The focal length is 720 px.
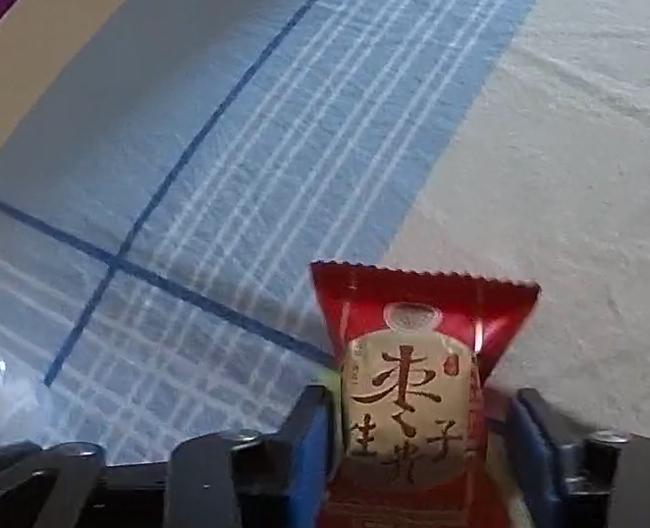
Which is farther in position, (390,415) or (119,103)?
(119,103)

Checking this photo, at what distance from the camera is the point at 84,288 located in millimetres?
211

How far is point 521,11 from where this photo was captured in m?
0.229

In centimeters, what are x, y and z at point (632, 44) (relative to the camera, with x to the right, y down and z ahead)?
(9.7, -7.0, 21.3)

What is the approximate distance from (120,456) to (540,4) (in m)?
0.192

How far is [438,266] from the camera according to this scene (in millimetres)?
190

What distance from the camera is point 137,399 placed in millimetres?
190

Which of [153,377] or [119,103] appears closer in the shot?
[153,377]

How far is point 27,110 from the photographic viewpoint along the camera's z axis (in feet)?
0.838

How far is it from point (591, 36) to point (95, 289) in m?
0.173

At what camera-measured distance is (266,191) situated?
21.4 centimetres

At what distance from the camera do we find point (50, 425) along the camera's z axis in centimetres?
19.2

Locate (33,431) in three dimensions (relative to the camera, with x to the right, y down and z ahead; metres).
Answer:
(-0.081, 0.046, 0.189)

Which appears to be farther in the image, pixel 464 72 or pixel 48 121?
pixel 48 121

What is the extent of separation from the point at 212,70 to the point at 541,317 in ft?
0.455

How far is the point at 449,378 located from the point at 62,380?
118mm

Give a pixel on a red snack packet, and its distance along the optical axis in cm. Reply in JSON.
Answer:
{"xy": [417, 414], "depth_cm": 13.3}

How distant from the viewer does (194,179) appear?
22.1 centimetres
